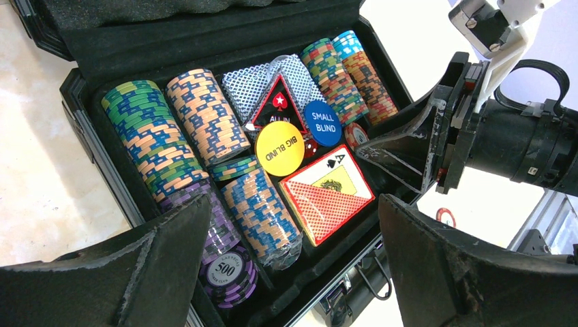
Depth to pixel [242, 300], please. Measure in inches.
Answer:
7.8 inches
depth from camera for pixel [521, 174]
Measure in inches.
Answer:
8.4 inches
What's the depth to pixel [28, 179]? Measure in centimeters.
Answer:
19.0 centimeters
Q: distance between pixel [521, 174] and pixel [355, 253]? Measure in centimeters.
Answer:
13.8 centimeters
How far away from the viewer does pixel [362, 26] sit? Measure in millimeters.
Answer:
350 millimeters
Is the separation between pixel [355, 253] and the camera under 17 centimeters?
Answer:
no
